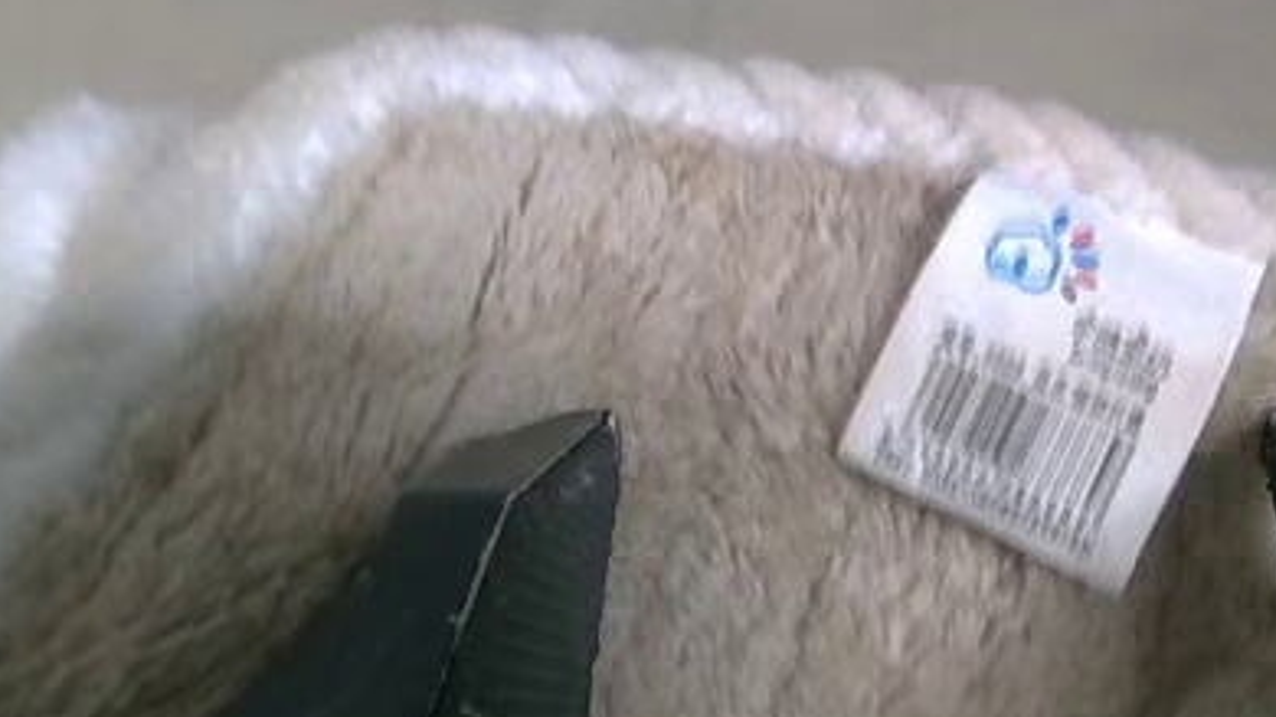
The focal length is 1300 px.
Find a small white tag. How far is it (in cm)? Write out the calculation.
Location: (1042, 387)
Opposite edges: (910, 299), (1197, 434)
Span in the image = sqrt((1197 - 910)**2 + (434 - 299)**2) = 317 px
Real span ~ 2.6 cm
Depth = focal length * real span / span in the image = 1300 * 2.6 / 317 = 10.7 cm
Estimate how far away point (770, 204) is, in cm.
11.7
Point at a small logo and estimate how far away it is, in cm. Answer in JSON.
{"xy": [1035, 257], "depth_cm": 11.1}
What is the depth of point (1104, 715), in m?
0.099
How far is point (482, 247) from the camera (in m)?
0.111
